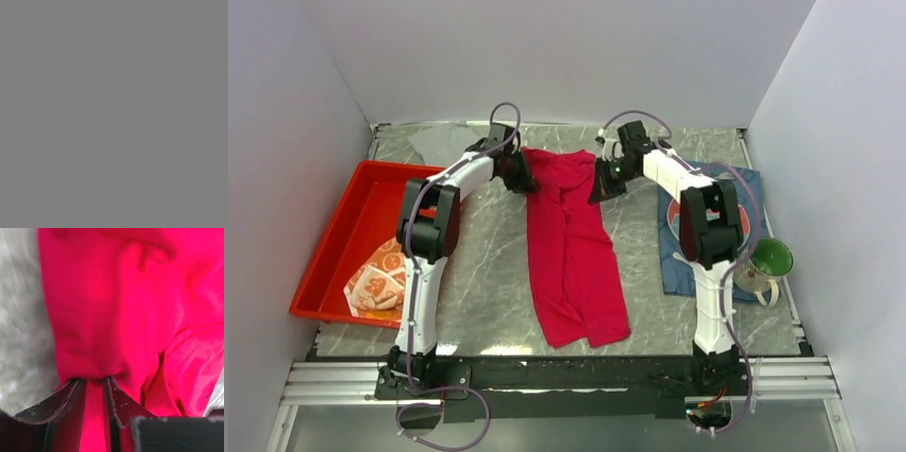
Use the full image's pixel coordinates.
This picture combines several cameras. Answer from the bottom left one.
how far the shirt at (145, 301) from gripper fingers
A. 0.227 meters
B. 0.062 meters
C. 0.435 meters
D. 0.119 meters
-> B.
